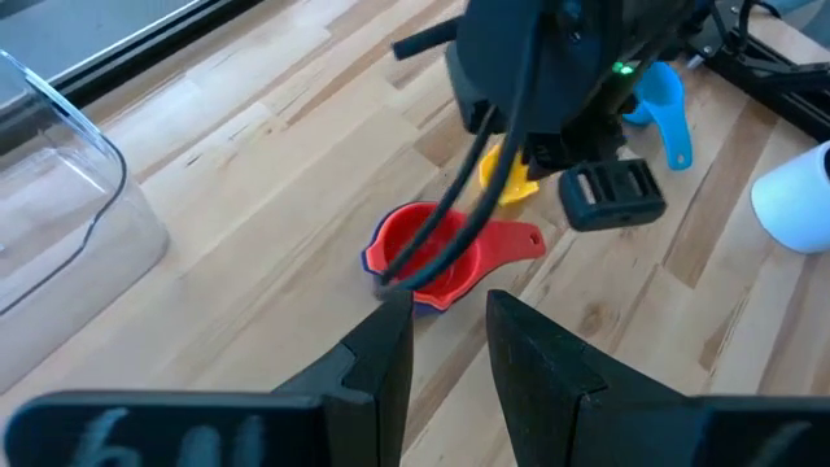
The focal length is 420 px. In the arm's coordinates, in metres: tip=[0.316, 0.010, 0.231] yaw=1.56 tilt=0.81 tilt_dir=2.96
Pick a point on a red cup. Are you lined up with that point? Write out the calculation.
Red cup: at (509, 241)
Where the gripper would land if lowered vertically: (378, 394)
Offset right in the image ≈ 0.095 m
Offset up in the image ≈ 0.110 m
Image right, in the arm's axes = (cos(yaw), sin(yaw)) = (cos(1.56), sin(1.56)) = (0.011, 1.000)
Image up, in the arm's axes = (-sin(yaw), cos(yaw)) = (-1.000, 0.011)
Move = offset right × image right + offset up × image up = 0.095 × (0.011, 1.000) + 0.110 × (-1.000, 0.011) = (-0.109, 0.096) m
New position = tip + move = (0.316, 0.010) + (-0.109, 0.096) = (0.207, 0.106) m
Length of the move = √((-0.109)² + 0.096²) = 0.145 m
Lined up (within 0.02 m)? 0.145 ≥ 0.02, so no
